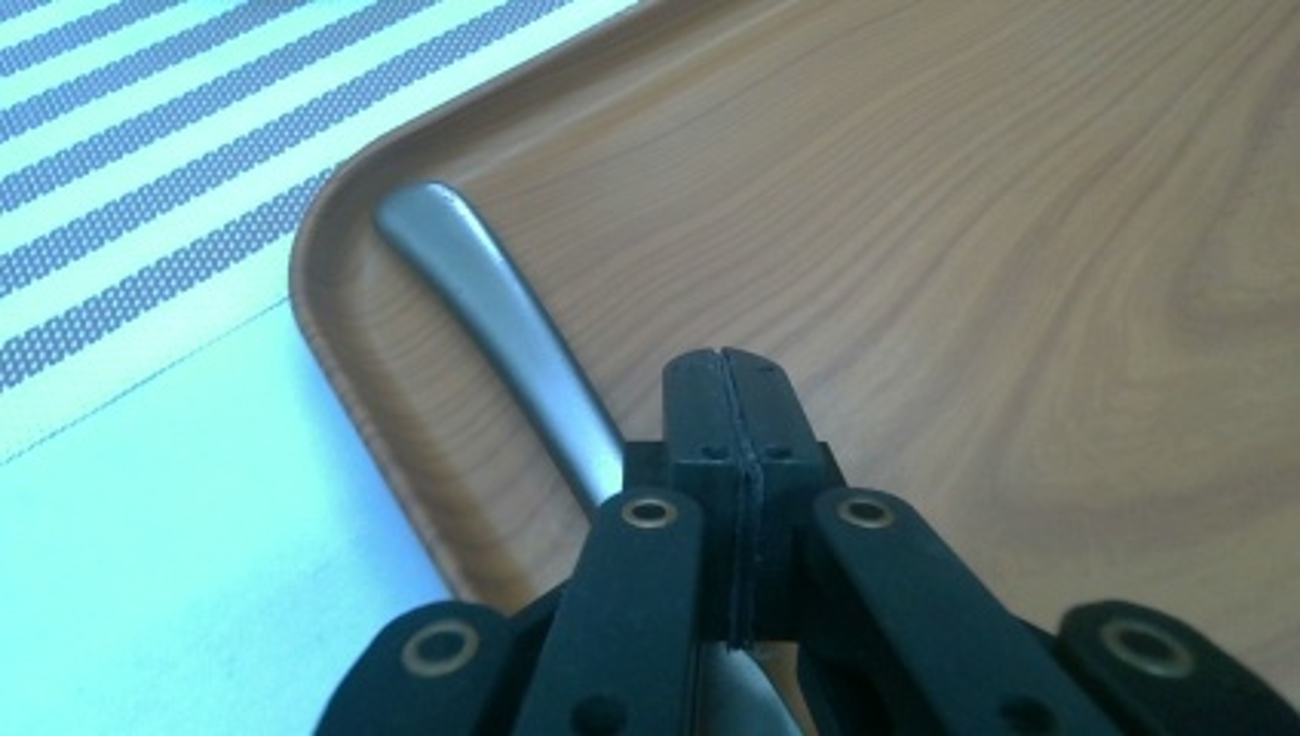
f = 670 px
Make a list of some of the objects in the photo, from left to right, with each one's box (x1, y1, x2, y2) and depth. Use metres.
1. striped cloth placemat: [0, 0, 632, 463], 0.149 m
2. brown wooden tray: [291, 0, 1300, 702], 0.128 m
3. silver metal utensil: [374, 184, 622, 512], 0.129 m

